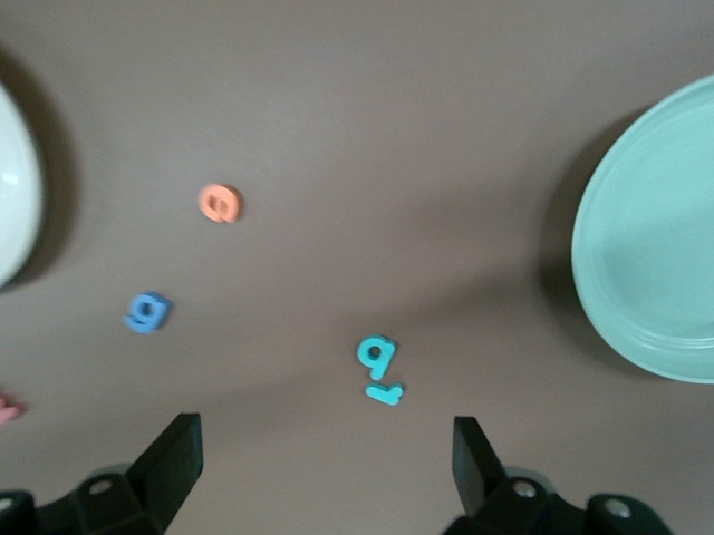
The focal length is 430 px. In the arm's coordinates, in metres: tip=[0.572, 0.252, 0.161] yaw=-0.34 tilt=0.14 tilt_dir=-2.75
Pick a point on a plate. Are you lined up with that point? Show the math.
Plate: pixel (643, 233)
Going straight down, the gripper lands at: (364, 305)
Offset right in the picture ≈ 0.189 m
Offset up in the picture ≈ 0.054 m
Picture right, in the arm's axes = (cos(yaw), sin(yaw)) = (cos(-0.34), sin(-0.34)) = (0.943, -0.333)
Picture up, in the arm's axes = (-sin(yaw), cos(yaw)) = (0.333, 0.943)
Move = offset right · picture right + offset up · picture up = 0.189 · (0.943, -0.333) + 0.054 · (0.333, 0.943) = (0.196, -0.012) m
Goal = tip + move = (0.572, 0.252) + (0.196, -0.012) = (0.768, 0.240) m
Length of the move = √(0.196² + (-0.012)²) = 0.196 m
Lined up (within 0.02 m)? 0.196 ≥ 0.02, so no
